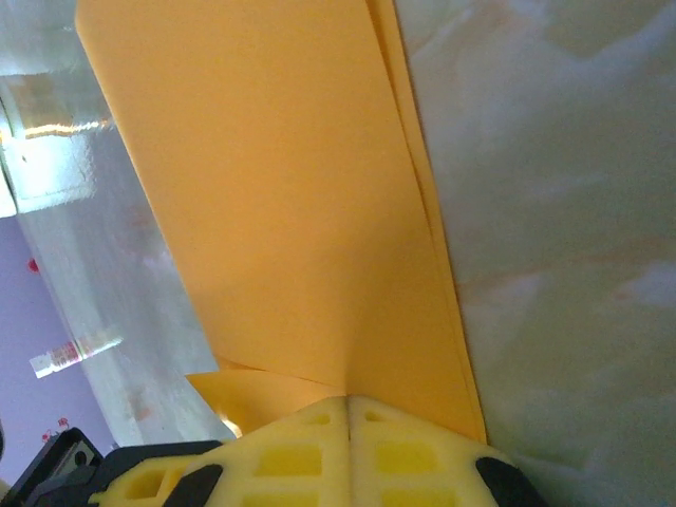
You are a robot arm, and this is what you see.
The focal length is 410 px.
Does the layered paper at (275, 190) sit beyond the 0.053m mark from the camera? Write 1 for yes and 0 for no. 1
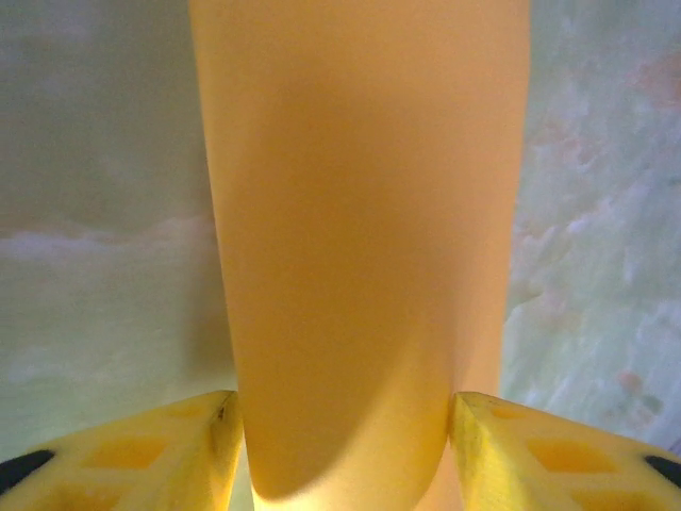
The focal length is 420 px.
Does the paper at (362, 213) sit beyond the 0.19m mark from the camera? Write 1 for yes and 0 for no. 0
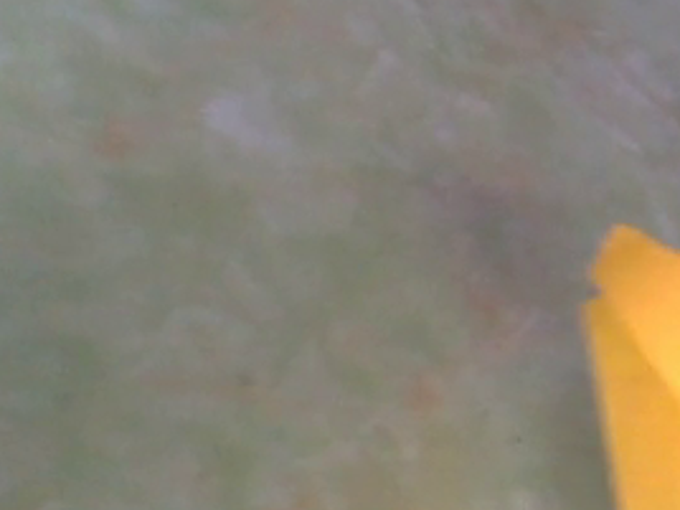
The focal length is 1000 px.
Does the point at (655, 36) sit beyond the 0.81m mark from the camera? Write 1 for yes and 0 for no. 0
